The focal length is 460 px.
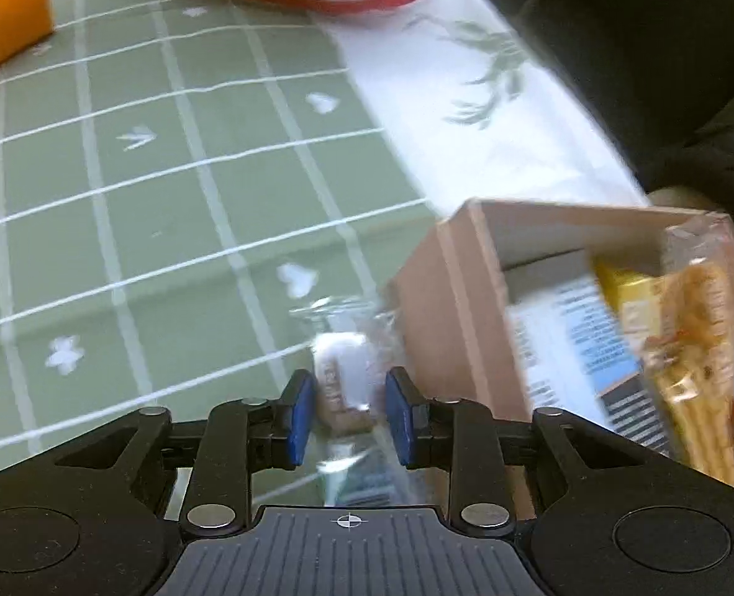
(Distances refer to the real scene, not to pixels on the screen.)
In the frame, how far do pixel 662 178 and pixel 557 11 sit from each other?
172.7 centimetres

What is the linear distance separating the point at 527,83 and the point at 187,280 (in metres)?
0.26

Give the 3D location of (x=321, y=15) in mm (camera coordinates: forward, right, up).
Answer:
(261, -28, 183)

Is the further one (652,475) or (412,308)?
(412,308)

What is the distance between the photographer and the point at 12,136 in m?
0.17

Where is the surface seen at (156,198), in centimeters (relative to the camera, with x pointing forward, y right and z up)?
(18.2, -9.0, 4.2)

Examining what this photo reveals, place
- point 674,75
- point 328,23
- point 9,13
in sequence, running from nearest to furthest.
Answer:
point 9,13
point 328,23
point 674,75

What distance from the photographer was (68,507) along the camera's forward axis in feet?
0.18

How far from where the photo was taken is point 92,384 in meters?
0.15

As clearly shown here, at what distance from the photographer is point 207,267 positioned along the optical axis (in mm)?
178

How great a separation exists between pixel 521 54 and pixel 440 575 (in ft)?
1.13

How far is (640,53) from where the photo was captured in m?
1.45

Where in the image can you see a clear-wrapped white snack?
[346, 374]

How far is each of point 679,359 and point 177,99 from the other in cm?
26.3

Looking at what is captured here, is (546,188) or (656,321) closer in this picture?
(656,321)

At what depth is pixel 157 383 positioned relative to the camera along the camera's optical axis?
0.511ft

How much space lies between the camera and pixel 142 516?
0.06 metres

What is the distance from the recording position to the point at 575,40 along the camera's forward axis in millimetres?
1706
